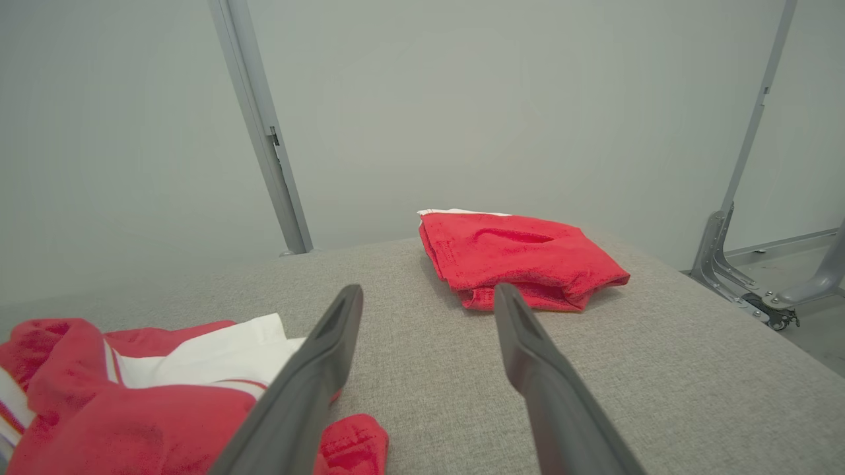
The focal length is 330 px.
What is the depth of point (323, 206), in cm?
70.3
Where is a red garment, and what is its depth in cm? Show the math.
Location: (488, 249)
Endpoints: (429, 255), (629, 276)
Span in pixels = sqrt((629 - 429)^2 + (276 - 255)^2) = 201 px
True span: about 17.5 cm
Distance from the camera = focal length * true span / span in pixels = 330 * 17.5 / 201 = 28.7 cm
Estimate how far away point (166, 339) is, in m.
0.259
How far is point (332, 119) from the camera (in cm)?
62.3
